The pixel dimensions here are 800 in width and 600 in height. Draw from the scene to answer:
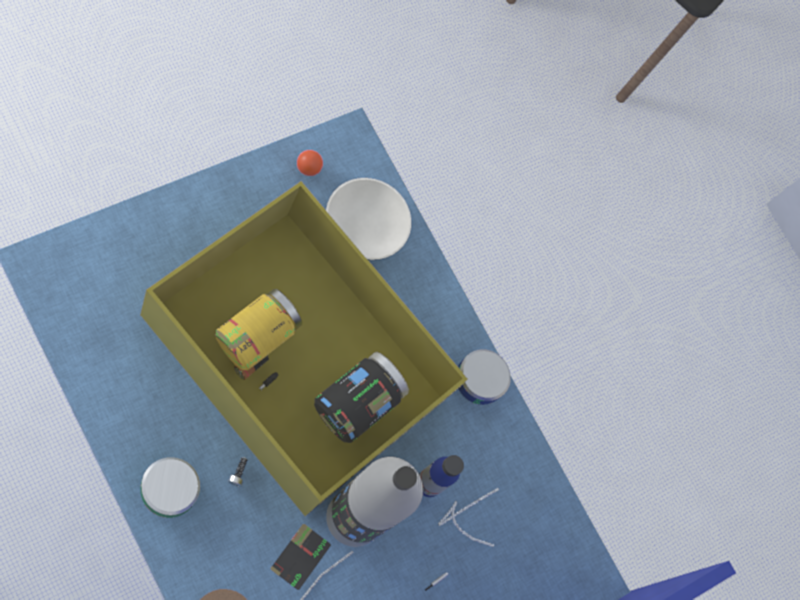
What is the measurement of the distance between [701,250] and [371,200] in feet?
4.627

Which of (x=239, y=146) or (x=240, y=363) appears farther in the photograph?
(x=239, y=146)

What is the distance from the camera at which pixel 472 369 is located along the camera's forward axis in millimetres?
2168

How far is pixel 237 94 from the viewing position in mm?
3223

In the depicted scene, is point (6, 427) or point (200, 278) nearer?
point (200, 278)

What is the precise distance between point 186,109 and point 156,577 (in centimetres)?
147.7

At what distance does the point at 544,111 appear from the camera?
3424mm

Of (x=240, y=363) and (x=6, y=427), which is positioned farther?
(x=6, y=427)

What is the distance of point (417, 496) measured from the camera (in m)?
1.851

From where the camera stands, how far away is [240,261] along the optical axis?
2162 mm

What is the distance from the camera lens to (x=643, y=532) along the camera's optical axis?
10.253 feet

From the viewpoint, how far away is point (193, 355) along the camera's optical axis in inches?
78.81

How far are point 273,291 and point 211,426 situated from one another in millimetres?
230

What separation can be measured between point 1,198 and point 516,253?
3.925 feet

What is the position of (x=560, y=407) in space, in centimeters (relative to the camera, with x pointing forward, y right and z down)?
(317.3, 37.4, 25.1)

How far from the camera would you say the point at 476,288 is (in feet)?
10.557

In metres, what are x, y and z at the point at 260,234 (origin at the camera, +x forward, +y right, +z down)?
(2.185, -0.224, -0.105)
